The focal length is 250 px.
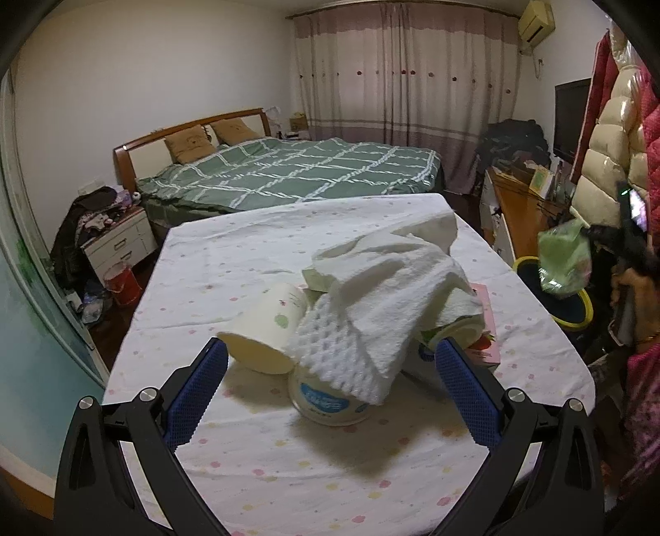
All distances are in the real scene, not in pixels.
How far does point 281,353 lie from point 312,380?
39 mm

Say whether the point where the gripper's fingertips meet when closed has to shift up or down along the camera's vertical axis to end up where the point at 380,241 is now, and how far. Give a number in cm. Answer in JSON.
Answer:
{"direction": "up", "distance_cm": 6.3}

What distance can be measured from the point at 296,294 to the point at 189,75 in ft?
9.161

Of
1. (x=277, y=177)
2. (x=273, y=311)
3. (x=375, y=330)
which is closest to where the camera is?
(x=375, y=330)

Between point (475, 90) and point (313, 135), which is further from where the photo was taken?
point (313, 135)

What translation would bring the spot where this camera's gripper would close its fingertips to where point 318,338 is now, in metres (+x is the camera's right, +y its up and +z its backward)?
(-0.007, -0.018, -0.065)

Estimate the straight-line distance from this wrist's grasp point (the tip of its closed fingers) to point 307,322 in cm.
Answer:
7.7

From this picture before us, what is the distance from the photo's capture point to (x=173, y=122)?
1787 mm

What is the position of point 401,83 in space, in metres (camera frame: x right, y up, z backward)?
(0.878, 2.240, -2.303)

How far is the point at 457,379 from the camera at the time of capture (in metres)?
0.082

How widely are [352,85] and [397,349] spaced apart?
135.18 inches

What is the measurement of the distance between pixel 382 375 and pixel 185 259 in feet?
1.375

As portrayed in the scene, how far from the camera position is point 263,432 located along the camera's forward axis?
193 millimetres

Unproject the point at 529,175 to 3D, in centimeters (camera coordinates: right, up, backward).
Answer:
(151.7, 72.6, -134.6)

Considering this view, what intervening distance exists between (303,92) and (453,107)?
6.596 feet

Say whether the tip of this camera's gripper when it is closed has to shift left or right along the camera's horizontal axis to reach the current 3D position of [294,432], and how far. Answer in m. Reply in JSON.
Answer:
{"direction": "left", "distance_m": 0.030}

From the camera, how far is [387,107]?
2571 millimetres

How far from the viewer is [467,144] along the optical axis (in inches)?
91.82

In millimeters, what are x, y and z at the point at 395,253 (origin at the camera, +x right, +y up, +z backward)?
(60, 16, -217)

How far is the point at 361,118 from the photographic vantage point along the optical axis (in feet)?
9.166

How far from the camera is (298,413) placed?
20.9 centimetres

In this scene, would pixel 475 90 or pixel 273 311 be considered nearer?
pixel 273 311

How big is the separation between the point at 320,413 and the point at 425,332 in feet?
0.370

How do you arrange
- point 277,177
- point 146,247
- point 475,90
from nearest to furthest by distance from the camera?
point 277,177
point 146,247
point 475,90

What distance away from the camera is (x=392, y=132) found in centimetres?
272.5

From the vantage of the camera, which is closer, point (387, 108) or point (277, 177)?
point (277, 177)

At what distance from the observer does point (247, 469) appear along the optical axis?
6.39 inches
